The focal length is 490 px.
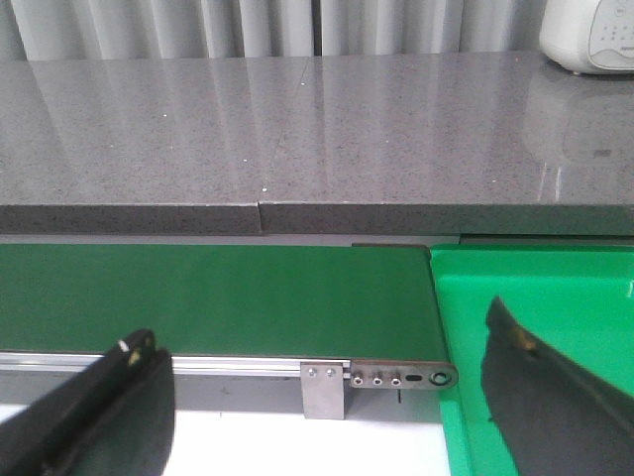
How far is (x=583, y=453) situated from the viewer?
76mm

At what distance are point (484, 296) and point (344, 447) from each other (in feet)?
0.77

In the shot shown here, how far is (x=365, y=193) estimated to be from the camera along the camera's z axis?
0.54 metres

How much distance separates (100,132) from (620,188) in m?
0.69

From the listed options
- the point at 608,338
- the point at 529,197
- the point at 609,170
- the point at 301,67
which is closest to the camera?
the point at 608,338

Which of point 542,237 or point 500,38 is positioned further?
point 500,38

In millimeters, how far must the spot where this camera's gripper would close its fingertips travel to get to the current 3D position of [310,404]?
311

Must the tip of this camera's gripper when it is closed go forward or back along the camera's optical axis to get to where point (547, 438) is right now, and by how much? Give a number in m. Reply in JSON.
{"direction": "back", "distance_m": 0.029}

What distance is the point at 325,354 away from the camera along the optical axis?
0.38m

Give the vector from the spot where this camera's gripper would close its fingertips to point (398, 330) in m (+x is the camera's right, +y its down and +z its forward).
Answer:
(0.067, 0.054, 0.285)

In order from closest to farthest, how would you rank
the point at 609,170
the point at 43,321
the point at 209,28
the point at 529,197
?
the point at 43,321
the point at 529,197
the point at 609,170
the point at 209,28

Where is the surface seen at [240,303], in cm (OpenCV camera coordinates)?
(-6.6, 6.9, 43.5)

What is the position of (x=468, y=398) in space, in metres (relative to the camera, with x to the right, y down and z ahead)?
(0.135, 0.149, 0.428)

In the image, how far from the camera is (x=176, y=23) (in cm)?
108.3

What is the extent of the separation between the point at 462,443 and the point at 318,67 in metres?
0.80

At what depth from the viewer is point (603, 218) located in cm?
50.9

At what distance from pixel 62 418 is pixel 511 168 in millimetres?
581

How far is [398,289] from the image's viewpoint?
44.3 centimetres

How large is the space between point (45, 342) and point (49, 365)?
0.02 meters

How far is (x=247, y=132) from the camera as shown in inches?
28.18

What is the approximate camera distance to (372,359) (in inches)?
14.80

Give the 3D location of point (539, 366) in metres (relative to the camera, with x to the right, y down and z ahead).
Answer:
(0.041, 0.025, 0.090)

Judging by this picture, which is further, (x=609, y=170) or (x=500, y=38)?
(x=500, y=38)

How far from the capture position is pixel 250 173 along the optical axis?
1.970 feet

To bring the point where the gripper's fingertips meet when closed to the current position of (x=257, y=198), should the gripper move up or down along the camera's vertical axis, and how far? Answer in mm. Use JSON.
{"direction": "up", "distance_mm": 63}

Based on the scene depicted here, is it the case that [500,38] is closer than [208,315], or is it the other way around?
[208,315]

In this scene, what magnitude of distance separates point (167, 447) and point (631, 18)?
0.92 metres
